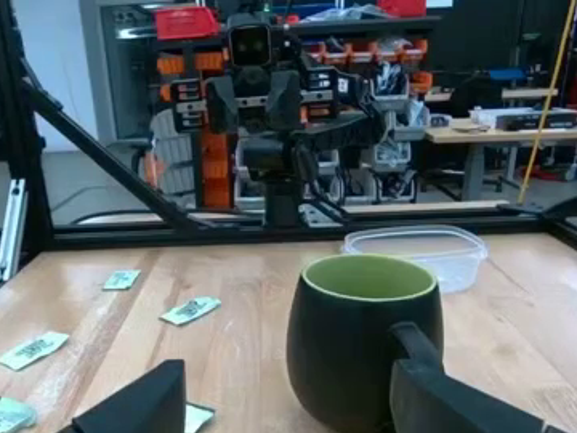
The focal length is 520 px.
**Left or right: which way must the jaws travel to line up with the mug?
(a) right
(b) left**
(a) right

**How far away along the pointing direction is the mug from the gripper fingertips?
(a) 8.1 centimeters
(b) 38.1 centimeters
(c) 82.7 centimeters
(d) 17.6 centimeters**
(d) 17.6 centimeters

